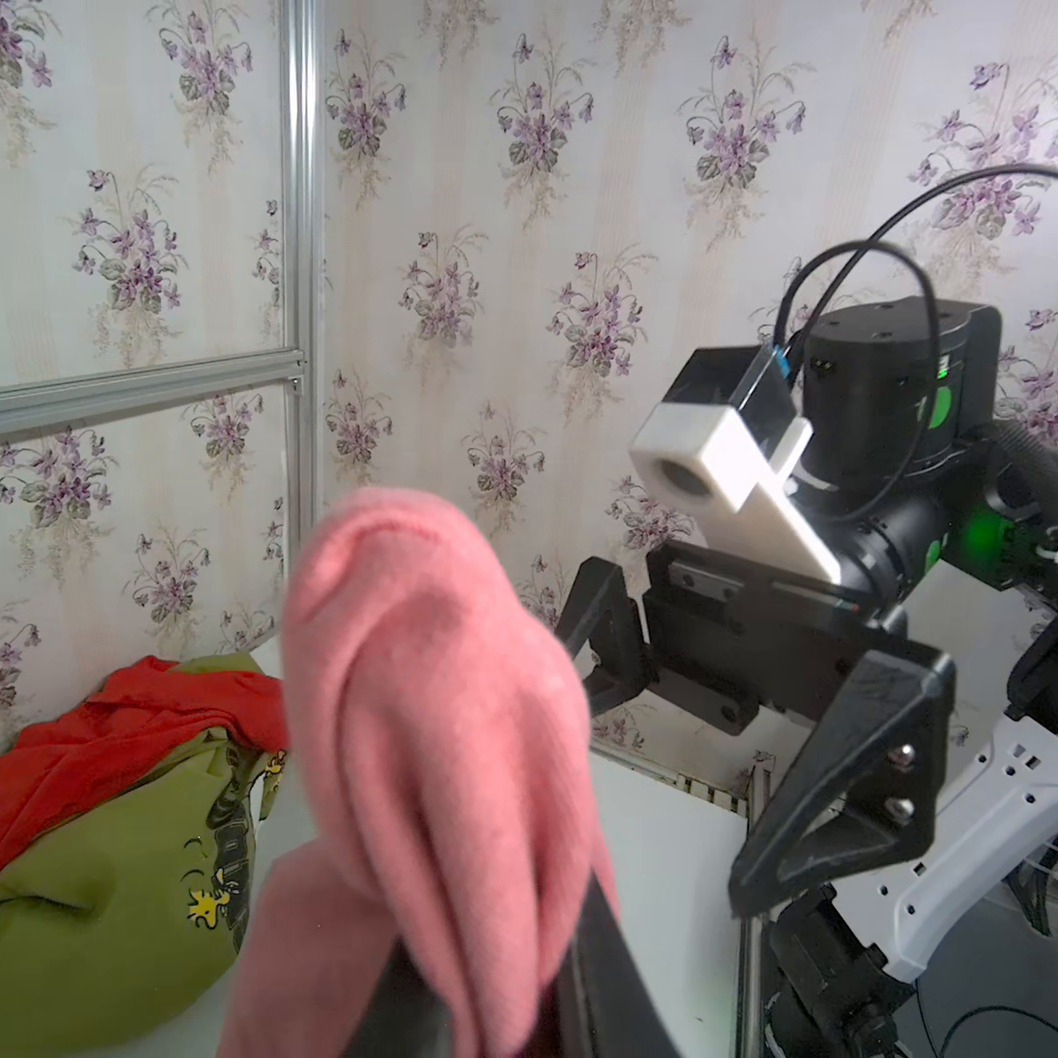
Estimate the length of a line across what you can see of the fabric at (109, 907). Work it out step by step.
Physical size ≈ 16.5 cm
Endpoints: (57, 828), (178, 1013)
Size in the image = √((178 - 57)² + (1013 - 828)²) = 221 px
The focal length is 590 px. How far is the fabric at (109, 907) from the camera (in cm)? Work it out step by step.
Distance from the camera = focal length × physical size / size in the image = 590 × 16.5 / 221 = 44.0 cm
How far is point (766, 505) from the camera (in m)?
0.199
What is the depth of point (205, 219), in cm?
69.9
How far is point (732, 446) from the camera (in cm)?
18.2
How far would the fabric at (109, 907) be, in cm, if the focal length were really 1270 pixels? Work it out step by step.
Distance from the camera = focal length × physical size / size in the image = 1270 × 16.5 / 221 = 94.8 cm
